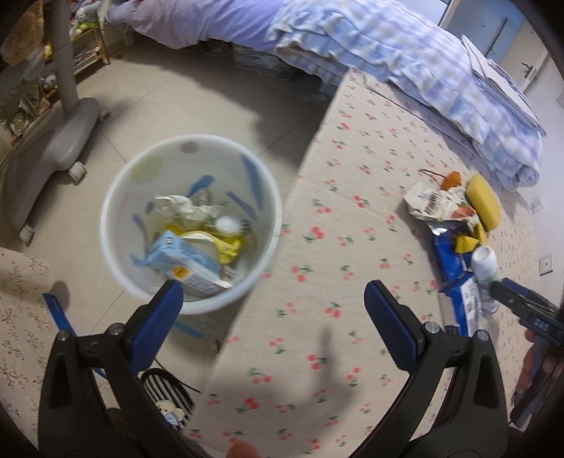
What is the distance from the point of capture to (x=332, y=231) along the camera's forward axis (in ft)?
0.629

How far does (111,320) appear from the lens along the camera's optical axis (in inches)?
14.69

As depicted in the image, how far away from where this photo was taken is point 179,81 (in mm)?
713

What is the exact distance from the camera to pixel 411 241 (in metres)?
0.201

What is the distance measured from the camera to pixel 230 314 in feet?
1.056

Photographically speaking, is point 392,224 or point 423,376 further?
point 392,224

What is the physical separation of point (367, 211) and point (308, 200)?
0.206ft

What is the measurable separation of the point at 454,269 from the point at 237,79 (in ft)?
3.032

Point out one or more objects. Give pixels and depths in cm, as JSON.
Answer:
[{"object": "light blue carton", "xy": [183, 264], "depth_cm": 25.7}, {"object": "white waste bin", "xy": [116, 197], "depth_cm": 18.4}, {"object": "tiled floor", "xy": [176, 105], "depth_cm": 65.0}]

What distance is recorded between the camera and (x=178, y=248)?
248 millimetres

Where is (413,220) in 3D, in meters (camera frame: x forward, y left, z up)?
(0.211, -0.160, 0.001)

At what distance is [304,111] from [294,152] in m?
0.214

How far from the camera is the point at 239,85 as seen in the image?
0.724 meters

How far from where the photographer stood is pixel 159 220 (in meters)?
0.293

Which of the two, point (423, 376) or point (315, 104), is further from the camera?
point (315, 104)

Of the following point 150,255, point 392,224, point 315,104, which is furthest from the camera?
point 315,104

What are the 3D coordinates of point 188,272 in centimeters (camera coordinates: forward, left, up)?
(26.7, 11.3, -6.7)
